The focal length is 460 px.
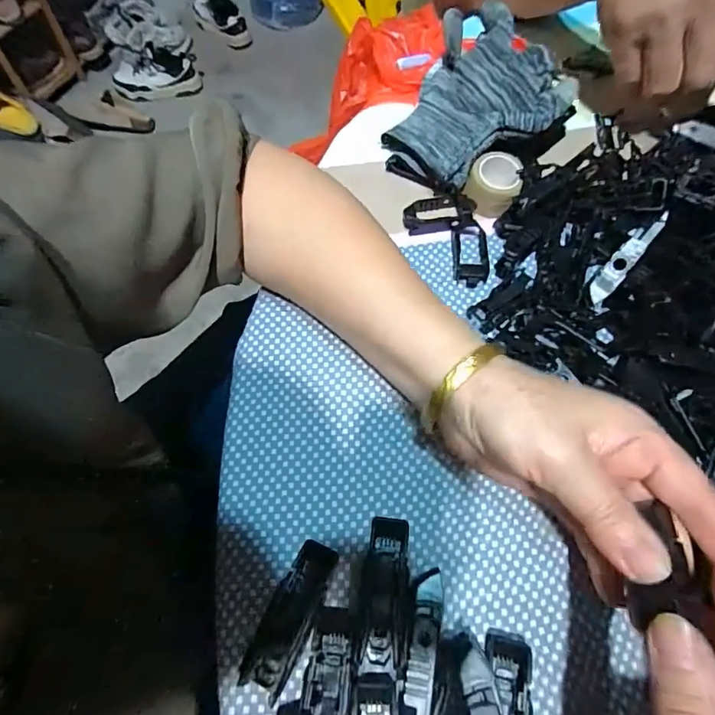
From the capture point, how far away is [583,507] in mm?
177

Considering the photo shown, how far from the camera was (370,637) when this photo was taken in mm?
218

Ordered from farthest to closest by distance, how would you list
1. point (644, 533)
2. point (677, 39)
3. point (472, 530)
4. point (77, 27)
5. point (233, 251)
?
point (77, 27) > point (677, 39) > point (233, 251) > point (472, 530) > point (644, 533)

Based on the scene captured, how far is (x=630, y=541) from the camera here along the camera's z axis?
0.171 metres

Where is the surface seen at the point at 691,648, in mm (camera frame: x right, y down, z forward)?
(104, 90, 144)

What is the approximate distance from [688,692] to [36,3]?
228.6cm

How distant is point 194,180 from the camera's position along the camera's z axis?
24.5 cm

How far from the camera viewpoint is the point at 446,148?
0.332 m

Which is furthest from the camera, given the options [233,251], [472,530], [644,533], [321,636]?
[233,251]

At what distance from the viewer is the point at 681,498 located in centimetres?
17.9

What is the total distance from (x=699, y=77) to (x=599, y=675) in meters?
0.351

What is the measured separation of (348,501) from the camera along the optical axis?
0.817 feet

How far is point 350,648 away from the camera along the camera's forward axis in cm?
21.6

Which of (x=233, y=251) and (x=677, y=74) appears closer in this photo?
(x=233, y=251)

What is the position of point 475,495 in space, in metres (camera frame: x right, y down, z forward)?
(0.064, 0.075, 0.250)

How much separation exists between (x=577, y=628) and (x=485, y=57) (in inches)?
14.80

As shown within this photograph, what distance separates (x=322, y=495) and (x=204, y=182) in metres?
0.181

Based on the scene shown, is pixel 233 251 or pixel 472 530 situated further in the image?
pixel 233 251

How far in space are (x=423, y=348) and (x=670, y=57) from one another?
0.925 feet

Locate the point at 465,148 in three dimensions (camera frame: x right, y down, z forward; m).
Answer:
(0.076, -0.148, 0.329)

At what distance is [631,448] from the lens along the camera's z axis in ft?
0.615

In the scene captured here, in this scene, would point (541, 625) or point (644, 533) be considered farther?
point (541, 625)

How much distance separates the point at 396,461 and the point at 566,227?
196 millimetres
